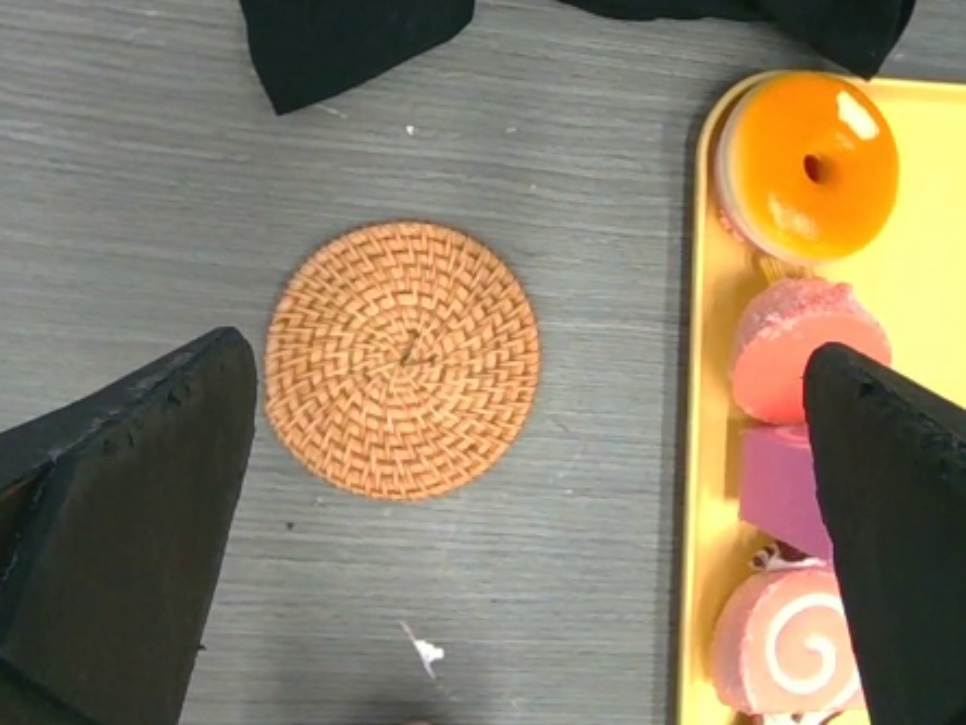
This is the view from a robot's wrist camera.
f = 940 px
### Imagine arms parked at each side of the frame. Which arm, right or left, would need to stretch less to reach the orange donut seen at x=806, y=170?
right

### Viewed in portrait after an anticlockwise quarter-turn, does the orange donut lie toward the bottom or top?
top

